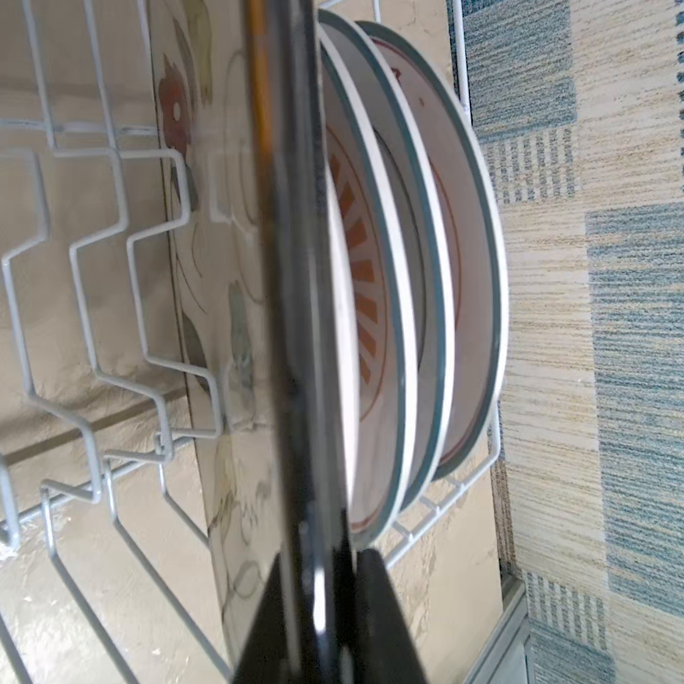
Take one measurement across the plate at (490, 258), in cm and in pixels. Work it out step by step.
Physical size ≈ 13.0 cm
Opposite edges: (418, 51), (482, 433)
Size in pixels = √((482 − 418)² + (433 − 51)²) = 387 px
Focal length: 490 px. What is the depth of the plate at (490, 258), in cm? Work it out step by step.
Depth = focal length × physical size ÷ size in pixels = 490 × 13.0 ÷ 387 = 16.5 cm
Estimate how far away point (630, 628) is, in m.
0.560
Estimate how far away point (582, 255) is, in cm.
52.0
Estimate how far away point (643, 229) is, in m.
0.478
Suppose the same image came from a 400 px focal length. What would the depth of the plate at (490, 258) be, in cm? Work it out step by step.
Depth = focal length × physical size ÷ size in pixels = 400 × 13.0 ÷ 387 = 13.4 cm
